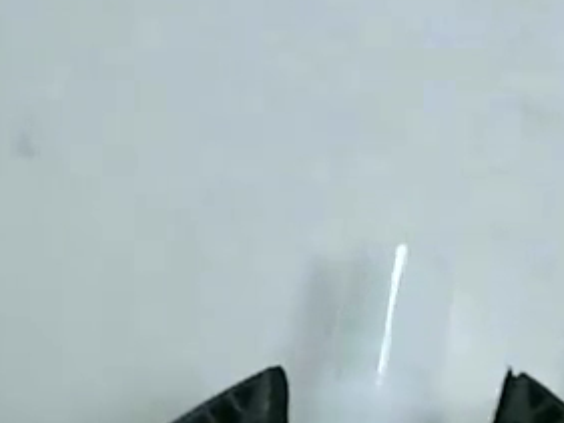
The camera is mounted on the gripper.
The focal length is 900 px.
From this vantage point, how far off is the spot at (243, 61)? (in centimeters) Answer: approx. 18.7 cm
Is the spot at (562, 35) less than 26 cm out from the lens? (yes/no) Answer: yes
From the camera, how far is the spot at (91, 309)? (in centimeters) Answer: approx. 16.7 cm
